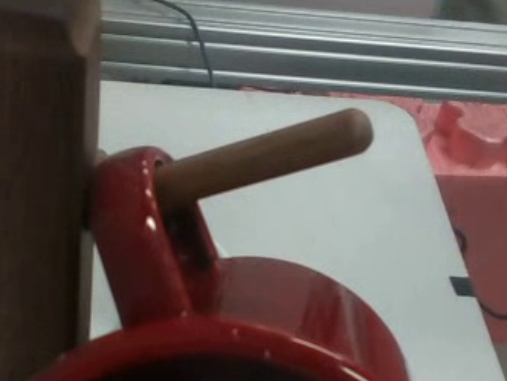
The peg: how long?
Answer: 4.5 cm.
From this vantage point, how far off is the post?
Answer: 18.2 cm.
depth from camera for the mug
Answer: 16.5 cm.
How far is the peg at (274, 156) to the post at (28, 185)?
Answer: 4.9 cm.
